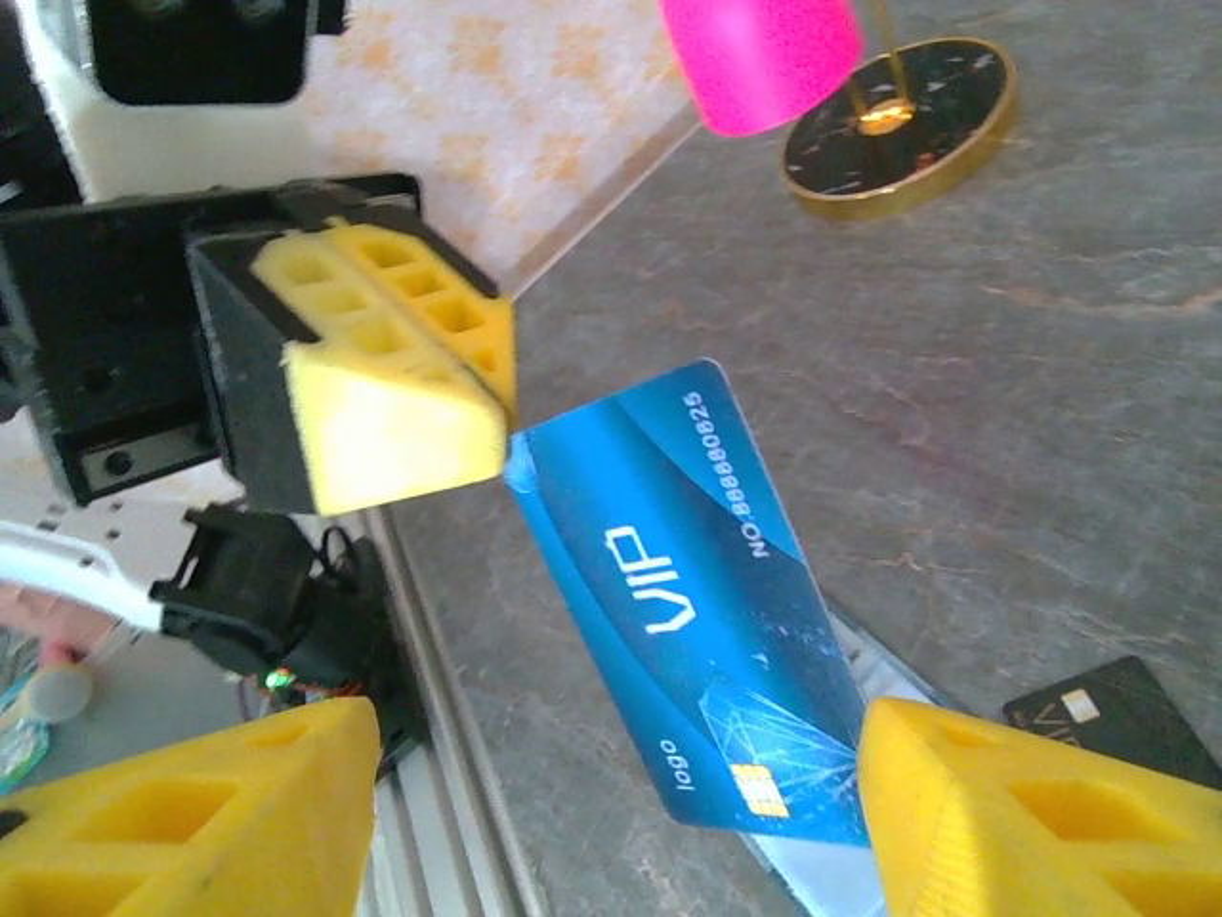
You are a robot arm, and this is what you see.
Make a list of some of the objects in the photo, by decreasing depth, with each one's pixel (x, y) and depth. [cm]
1. black gold round stand: [911, 123]; 49.1 cm
2. pink cup: [749, 65]; 33.6 cm
3. black card: [1117, 709]; 27.8 cm

